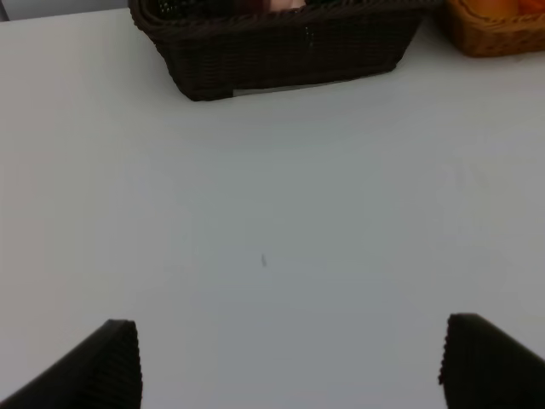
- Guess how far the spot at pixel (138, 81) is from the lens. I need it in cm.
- 56.9 cm
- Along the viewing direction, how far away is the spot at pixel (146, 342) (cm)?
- 37.8 cm
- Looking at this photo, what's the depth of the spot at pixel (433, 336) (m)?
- 0.380 m
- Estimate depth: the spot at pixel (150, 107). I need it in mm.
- 542 mm
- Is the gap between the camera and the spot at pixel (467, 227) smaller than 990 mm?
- Yes
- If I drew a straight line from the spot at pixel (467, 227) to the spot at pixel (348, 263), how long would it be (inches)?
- 4.3 in
